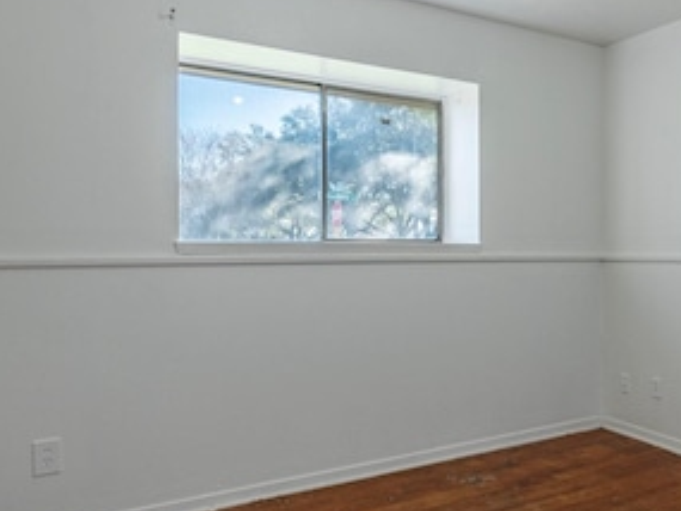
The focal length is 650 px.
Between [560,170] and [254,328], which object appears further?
[560,170]

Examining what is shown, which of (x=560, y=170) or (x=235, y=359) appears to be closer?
(x=235, y=359)

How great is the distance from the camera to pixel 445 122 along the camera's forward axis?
3927 millimetres

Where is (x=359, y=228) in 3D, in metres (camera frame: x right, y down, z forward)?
(0.14, -0.16, 3.69)

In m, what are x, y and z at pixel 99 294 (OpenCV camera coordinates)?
(-0.94, 0.16, 2.97)

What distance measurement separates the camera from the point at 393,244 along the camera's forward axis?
3489 millimetres

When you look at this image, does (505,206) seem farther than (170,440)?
Yes

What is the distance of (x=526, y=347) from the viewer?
149 inches

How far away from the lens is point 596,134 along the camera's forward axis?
398 centimetres

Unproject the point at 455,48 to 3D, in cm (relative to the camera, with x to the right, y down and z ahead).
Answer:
(66, -116, 358)

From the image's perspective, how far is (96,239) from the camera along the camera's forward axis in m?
2.97

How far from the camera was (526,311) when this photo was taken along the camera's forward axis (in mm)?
3779

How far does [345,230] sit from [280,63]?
3.03 ft

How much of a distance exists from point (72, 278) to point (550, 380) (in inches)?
103

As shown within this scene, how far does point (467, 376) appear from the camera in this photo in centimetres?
361

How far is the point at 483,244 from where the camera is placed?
12.0ft

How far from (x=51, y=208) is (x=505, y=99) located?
236 cm

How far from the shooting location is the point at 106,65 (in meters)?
2.96

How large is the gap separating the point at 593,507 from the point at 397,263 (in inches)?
60.6

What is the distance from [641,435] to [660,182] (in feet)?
5.07

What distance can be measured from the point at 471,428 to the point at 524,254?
106 cm
